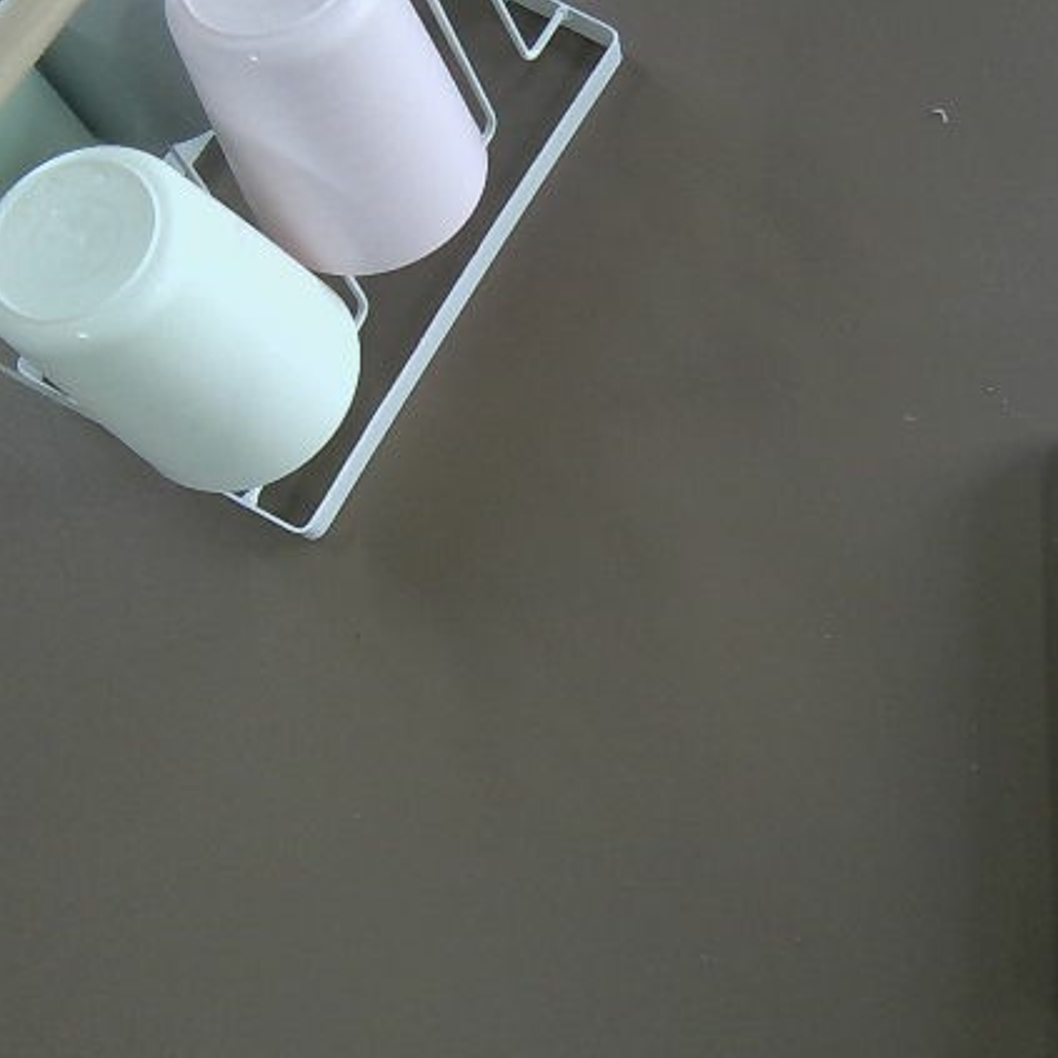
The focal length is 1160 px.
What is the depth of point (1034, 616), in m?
0.407
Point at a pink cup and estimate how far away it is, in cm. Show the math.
Pixel: (348, 133)
Edges: (220, 139), (428, 35)
Apparent size = √((428 - 220)² + (139 - 35)²) = 233 px
Real size ≈ 6.3 cm
Depth = focal length · real size / apparent size = 1160 · 6.3 / 233 = 31.4 cm
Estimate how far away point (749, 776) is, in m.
0.398
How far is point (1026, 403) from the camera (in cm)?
42.6
